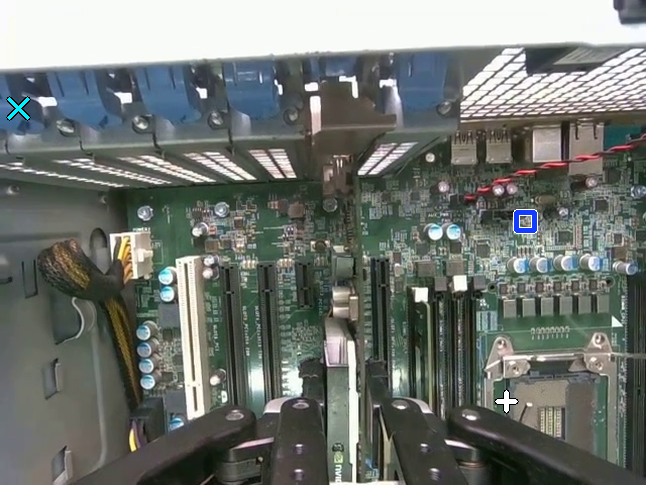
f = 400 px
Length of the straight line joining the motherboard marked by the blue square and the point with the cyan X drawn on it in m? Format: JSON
{"estimate_m": 0.222}
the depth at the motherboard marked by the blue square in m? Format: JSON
{"estimate_m": 0.216}
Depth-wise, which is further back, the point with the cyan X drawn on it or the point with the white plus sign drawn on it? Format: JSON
{"estimate": "point with the white plus sign drawn on it"}
